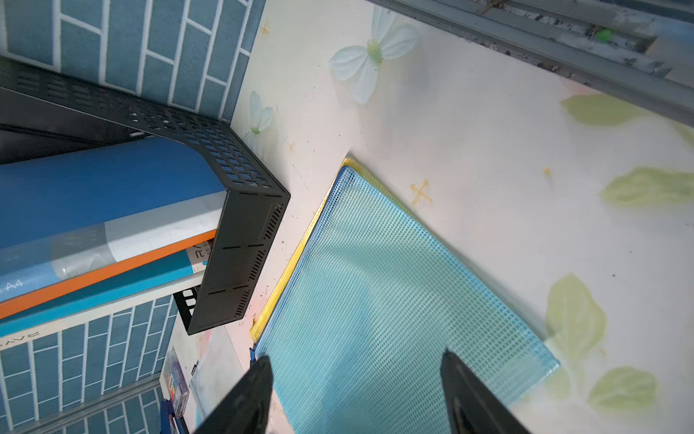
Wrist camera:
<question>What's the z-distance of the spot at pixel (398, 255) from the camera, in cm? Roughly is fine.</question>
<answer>25 cm.</answer>
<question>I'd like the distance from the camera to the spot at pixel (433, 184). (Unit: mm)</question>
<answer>228 mm.</answer>
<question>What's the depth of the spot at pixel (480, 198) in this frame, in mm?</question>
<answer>204 mm.</answer>
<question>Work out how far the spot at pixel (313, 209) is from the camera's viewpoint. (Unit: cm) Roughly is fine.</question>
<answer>33 cm.</answer>
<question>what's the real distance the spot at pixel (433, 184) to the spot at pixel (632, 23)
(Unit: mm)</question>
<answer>152 mm.</answer>
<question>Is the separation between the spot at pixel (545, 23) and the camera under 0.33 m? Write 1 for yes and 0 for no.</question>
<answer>1</answer>
